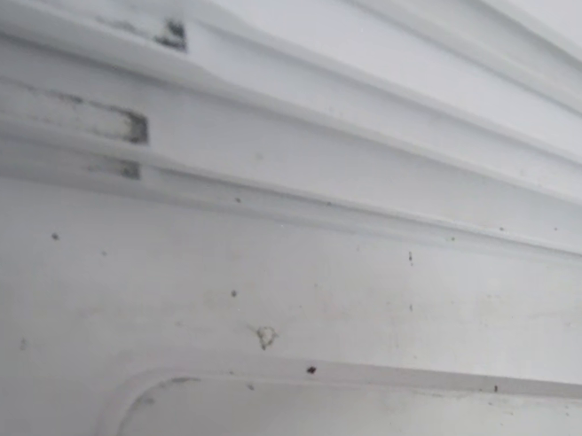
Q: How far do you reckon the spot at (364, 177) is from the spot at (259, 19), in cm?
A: Roughly 4.2 centimetres.
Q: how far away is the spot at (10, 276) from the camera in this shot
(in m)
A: 0.100 metres or so.
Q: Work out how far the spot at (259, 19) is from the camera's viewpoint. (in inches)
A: Estimated at 3.9 inches.
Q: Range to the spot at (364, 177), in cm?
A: About 13.0 centimetres from the camera.
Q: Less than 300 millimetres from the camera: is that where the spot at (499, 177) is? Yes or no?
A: Yes.
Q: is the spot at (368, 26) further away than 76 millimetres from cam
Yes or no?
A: Yes.
